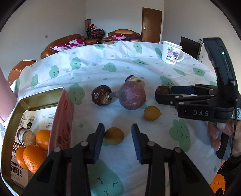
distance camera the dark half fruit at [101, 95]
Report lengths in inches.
around 6.1 in
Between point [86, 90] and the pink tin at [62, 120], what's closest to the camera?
the pink tin at [62, 120]
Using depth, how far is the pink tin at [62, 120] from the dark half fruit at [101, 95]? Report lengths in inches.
around 3.0 in
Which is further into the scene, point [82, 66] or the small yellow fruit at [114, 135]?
point [82, 66]
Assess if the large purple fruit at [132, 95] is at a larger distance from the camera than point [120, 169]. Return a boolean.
true
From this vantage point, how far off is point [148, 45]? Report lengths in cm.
around 38.4 cm
